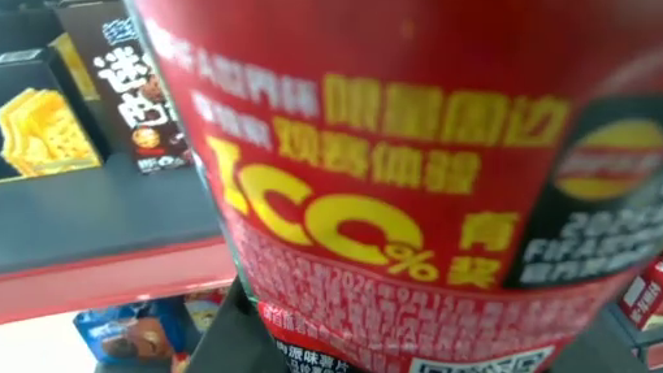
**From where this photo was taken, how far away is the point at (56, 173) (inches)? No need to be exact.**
Around 16 in

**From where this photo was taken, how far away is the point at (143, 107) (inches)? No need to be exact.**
Around 14 in

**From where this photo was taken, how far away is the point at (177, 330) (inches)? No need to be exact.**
Around 28 in

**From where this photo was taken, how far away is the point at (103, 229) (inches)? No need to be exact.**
Around 14 in

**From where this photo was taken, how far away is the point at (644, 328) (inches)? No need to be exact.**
Around 25 in

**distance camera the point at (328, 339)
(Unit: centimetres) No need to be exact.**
Around 6 cm

